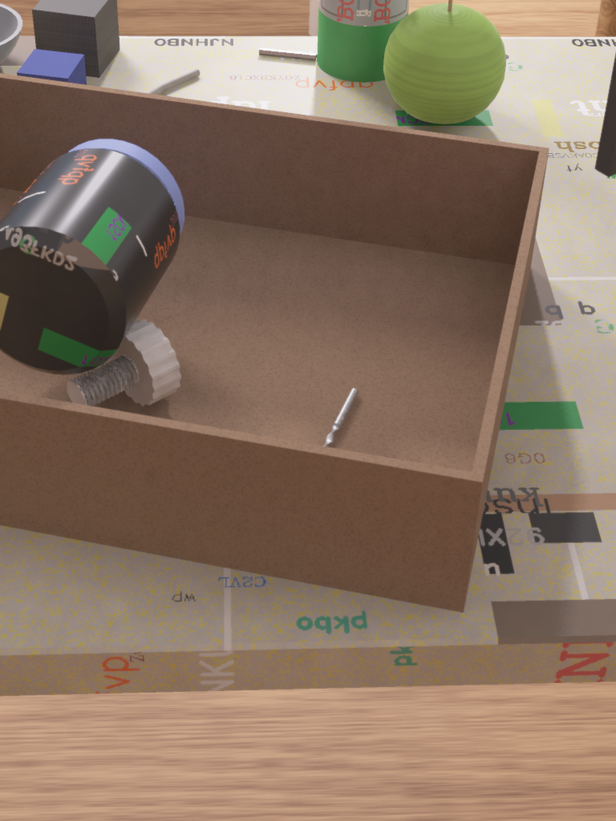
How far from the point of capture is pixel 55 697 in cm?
130.4

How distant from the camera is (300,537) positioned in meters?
0.582

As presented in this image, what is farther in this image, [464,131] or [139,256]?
[464,131]

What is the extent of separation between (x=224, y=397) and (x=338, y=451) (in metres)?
0.147

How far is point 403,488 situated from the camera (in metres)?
0.552

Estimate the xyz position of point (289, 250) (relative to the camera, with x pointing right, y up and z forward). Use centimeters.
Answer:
(-1.0, 8.9, 78.3)

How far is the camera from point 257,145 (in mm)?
767

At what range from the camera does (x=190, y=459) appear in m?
0.568

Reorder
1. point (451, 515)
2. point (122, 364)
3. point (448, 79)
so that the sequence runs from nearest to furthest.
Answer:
point (451, 515), point (122, 364), point (448, 79)

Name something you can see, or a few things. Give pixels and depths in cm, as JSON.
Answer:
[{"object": "cube", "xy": [79, 30], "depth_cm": 91.7}]

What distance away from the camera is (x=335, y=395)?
2.261ft

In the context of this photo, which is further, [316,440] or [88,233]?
[316,440]

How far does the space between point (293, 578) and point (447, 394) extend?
14.3 centimetres

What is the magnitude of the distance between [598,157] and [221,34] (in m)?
1.868

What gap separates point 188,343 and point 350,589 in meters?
0.182

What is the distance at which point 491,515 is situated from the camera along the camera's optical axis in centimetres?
63.3

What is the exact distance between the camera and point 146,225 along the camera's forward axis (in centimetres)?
64.5

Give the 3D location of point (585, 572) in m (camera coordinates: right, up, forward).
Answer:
(0.120, -0.070, 0.608)
